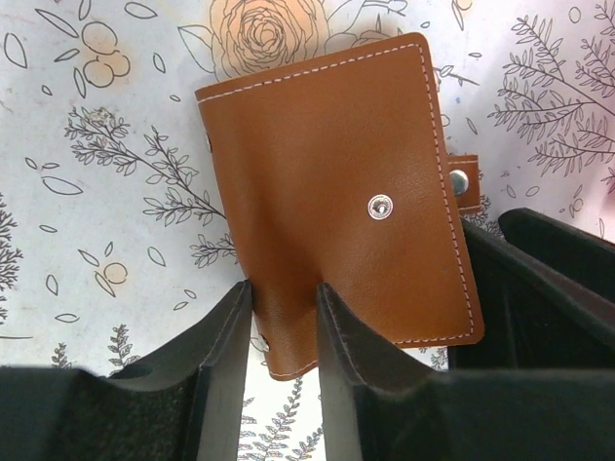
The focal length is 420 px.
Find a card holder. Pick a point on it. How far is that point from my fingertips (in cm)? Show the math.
Where the fingertips would meet: at (284, 291), depth ≈ 14.9 cm
Card holder: at (332, 165), depth ≈ 13.4 cm
Ahead = object depth - fingertip depth = 13.4 - 14.9 = -1.5 cm
Right of the fingertips ≈ 1.6 cm
Down from the fingertips ≈ -4.2 cm
Straight-line distance = sqrt(ahead^2 + right^2 + down^2) = sqrt((-1.5)^2 + 1.6^2 + (-4.2)^2) = 4.7 cm
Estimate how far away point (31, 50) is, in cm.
11.7
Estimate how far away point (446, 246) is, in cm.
14.2
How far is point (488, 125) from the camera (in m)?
0.17
